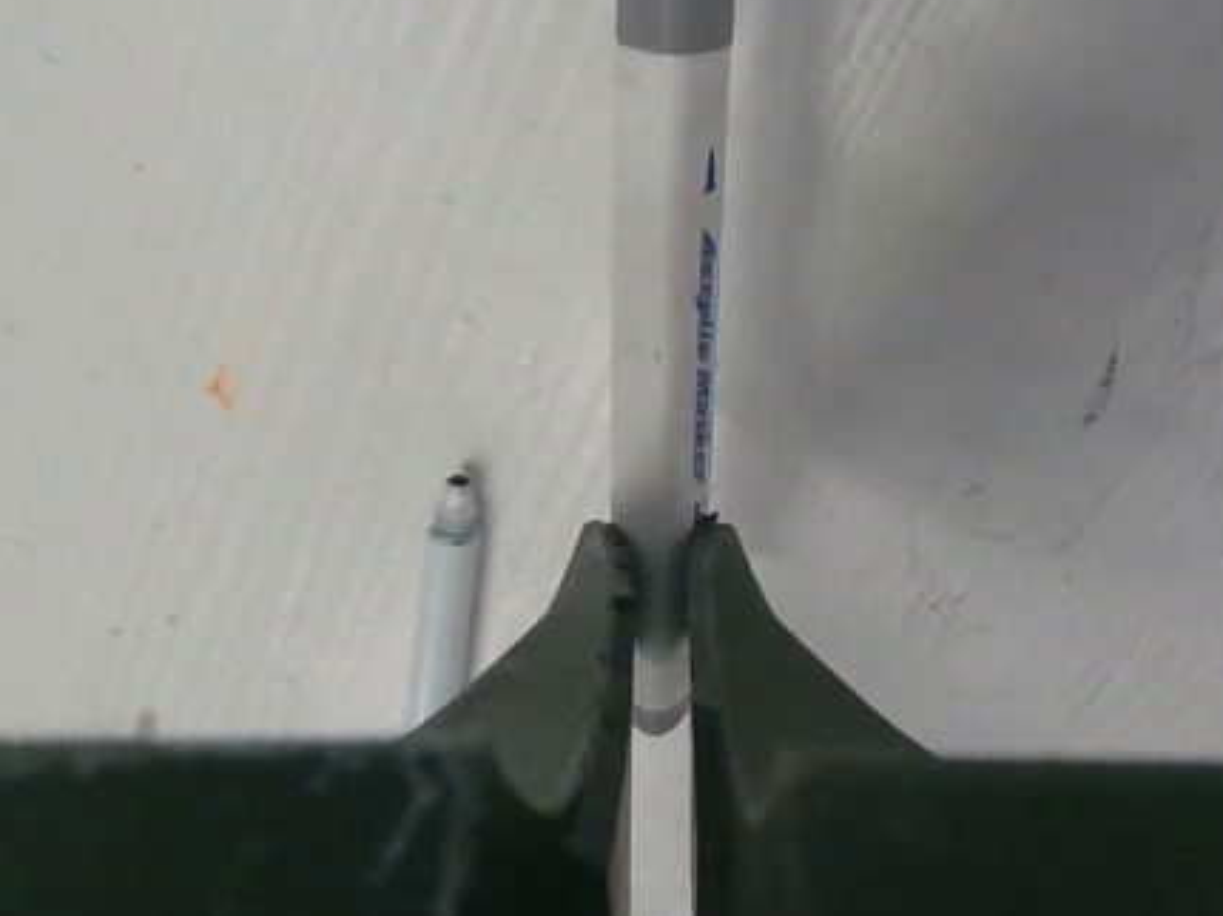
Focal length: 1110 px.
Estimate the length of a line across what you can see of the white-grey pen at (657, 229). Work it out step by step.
Physical size ≈ 1.2 cm
Edge pixels: (617, 228), (722, 231)
Apparent size = √((722 - 617)² + (231 - 228)²) = 105 px
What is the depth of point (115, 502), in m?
0.219
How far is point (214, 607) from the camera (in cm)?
22.1
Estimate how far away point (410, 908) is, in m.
0.032
